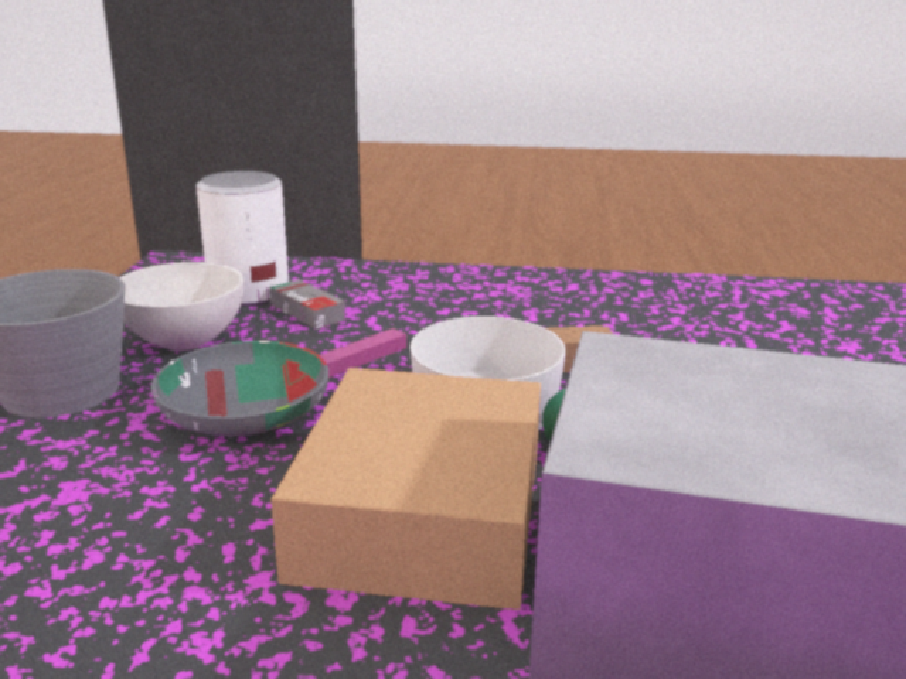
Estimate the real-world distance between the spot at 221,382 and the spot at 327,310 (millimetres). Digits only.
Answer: 140
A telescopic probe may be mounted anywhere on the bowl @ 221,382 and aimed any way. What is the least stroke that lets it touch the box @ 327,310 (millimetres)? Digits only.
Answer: 93
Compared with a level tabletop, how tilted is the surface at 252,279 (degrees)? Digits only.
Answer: 90
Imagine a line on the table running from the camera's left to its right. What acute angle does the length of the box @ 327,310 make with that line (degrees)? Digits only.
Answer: 48
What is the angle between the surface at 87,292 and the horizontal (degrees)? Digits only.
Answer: 79
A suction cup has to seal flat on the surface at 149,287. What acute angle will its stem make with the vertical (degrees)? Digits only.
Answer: 72
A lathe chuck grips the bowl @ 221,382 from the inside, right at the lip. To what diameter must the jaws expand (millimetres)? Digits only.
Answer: 113
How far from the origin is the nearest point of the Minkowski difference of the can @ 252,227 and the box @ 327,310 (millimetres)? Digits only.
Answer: 4
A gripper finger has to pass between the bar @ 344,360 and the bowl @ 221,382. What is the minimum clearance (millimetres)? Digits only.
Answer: 11
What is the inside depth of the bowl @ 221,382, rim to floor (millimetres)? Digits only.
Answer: 26
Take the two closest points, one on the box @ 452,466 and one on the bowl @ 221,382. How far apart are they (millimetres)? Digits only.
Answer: 25
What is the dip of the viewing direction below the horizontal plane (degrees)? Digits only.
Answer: 24
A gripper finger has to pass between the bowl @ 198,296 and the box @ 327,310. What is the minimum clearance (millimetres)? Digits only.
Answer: 50
